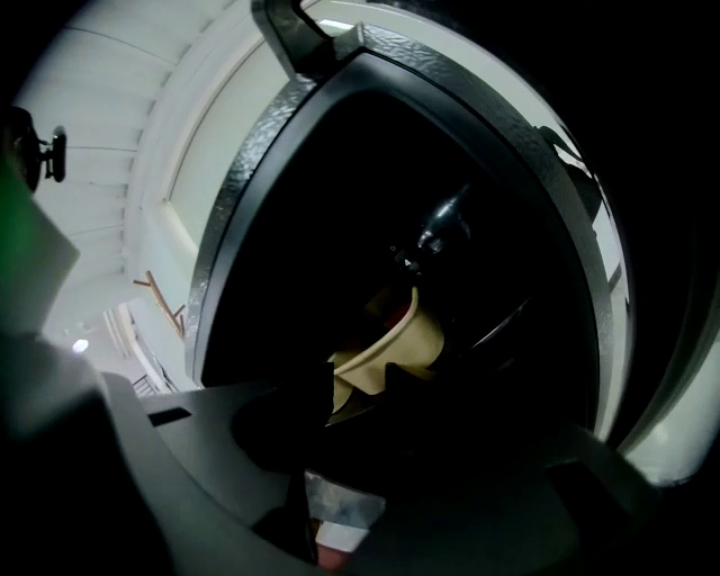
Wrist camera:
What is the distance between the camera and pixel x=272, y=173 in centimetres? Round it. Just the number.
6
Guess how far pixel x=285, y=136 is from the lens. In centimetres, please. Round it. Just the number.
6
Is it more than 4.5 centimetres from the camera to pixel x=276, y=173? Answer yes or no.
yes
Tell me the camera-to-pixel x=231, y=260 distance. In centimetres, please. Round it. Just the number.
8
